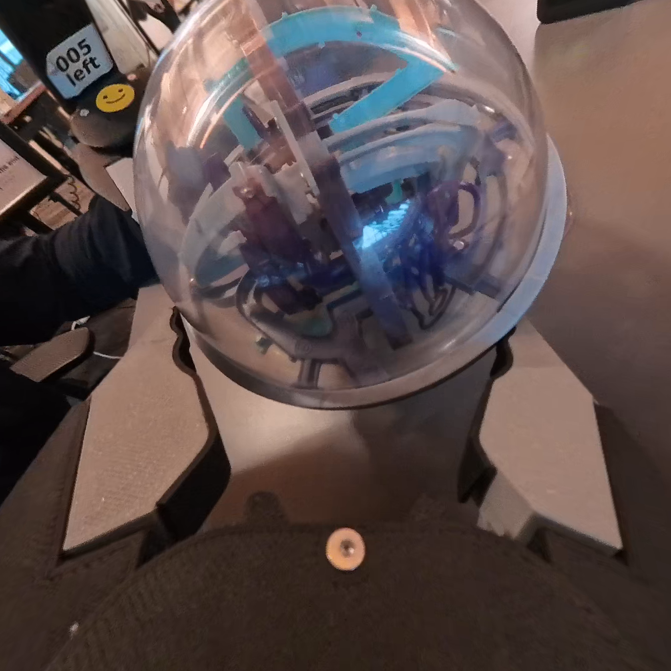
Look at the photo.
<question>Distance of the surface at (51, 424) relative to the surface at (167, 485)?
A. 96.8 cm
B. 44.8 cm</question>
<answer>B.</answer>
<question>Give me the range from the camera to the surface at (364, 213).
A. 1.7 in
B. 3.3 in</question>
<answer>B.</answer>
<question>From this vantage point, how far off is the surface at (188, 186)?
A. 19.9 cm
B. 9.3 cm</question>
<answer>B.</answer>
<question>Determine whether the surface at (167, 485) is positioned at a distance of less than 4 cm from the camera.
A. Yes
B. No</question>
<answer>B.</answer>
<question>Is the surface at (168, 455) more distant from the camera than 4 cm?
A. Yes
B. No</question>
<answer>A.</answer>
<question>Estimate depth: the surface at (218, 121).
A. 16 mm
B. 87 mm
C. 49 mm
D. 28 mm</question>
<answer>B.</answer>
